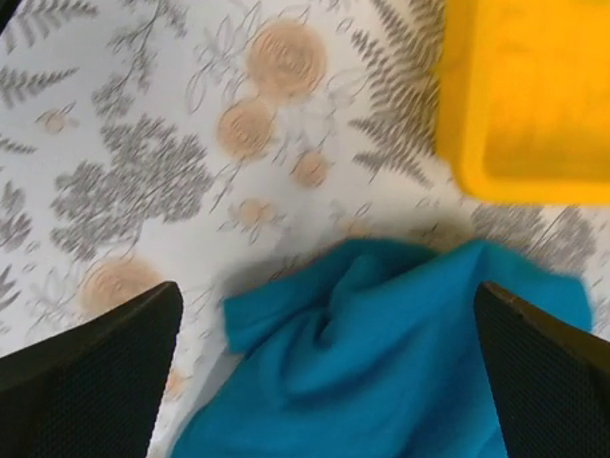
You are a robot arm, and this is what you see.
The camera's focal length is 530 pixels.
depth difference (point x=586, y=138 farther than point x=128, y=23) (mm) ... 54
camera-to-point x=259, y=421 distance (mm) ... 251
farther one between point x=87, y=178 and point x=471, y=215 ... point x=471, y=215
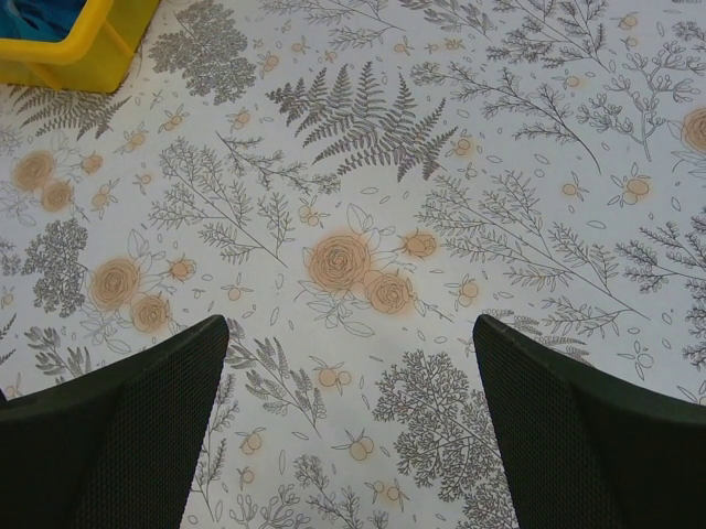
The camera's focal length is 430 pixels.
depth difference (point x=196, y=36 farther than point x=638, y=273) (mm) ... 129
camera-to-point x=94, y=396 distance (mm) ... 79
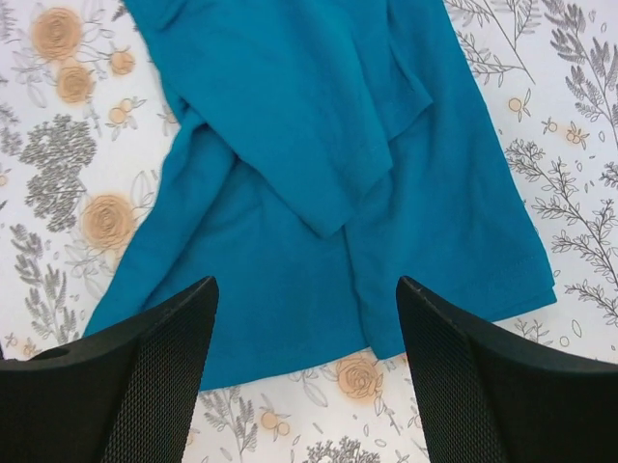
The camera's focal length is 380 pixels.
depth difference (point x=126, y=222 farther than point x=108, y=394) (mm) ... 198
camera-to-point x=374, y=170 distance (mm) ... 218
